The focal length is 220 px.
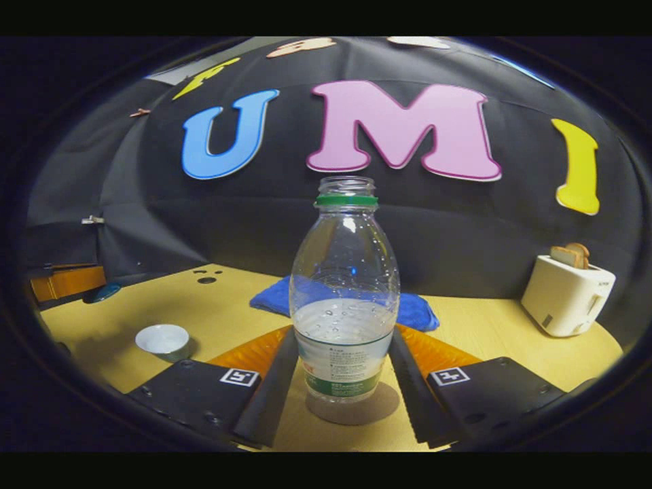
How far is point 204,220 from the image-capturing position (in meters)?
0.585

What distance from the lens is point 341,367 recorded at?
0.354 ft

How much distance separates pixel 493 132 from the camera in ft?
1.151

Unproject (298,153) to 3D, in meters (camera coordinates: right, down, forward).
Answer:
(-0.069, -0.256, 0.513)

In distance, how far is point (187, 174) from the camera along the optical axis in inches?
21.42

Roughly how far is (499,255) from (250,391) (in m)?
0.556

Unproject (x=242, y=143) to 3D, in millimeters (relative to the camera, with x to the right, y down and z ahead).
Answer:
(-232, -321, 532)

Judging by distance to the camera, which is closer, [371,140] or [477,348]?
[477,348]

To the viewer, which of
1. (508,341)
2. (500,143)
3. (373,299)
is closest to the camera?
(373,299)

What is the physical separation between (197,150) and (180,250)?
0.346m

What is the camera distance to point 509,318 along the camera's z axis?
0.329m

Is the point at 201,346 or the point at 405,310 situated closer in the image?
the point at 201,346

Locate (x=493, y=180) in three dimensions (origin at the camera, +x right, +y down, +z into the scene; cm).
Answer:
(36.4, -17.5, 37.6)

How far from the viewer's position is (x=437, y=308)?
0.413m

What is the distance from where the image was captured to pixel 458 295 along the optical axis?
465mm

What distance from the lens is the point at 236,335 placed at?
307 mm

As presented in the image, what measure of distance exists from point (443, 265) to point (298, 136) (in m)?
0.495

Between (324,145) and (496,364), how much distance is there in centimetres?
52.1

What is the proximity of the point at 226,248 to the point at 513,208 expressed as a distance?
2.513ft

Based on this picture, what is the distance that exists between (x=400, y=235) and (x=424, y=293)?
174 mm

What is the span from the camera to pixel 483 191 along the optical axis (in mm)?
391

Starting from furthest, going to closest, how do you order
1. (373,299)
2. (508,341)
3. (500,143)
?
(500,143) → (508,341) → (373,299)

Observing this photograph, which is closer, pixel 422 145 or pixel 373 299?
pixel 373 299
